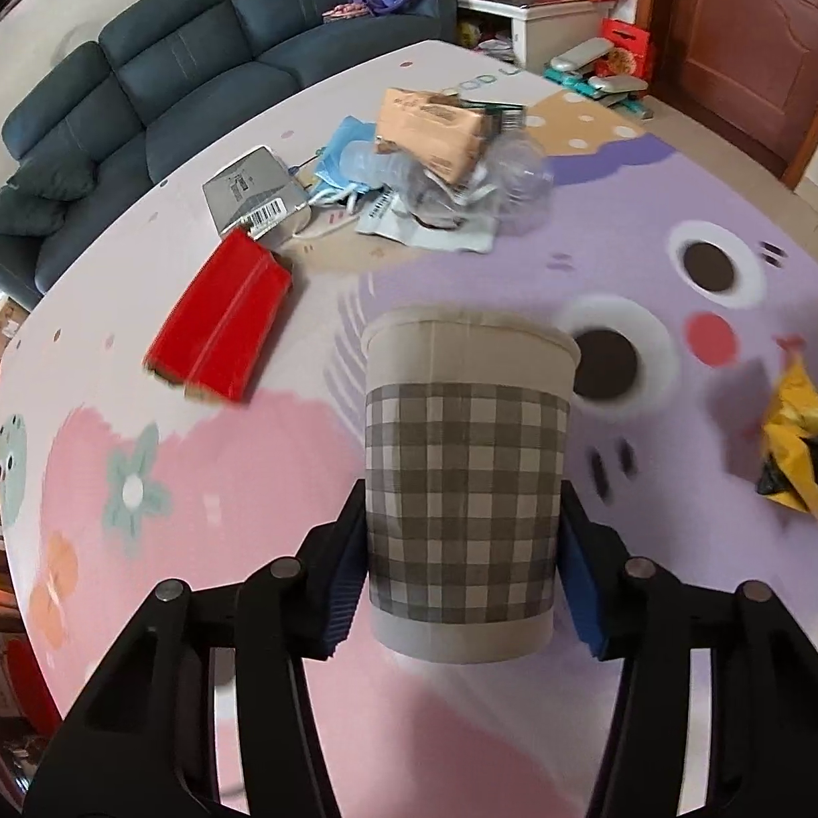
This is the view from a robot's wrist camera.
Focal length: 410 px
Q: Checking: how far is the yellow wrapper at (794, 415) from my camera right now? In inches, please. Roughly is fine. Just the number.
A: 5
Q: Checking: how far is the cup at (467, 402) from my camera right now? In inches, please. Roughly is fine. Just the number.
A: 4
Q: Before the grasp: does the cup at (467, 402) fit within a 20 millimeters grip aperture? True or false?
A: false
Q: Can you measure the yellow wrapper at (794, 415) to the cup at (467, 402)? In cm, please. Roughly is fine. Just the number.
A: 13
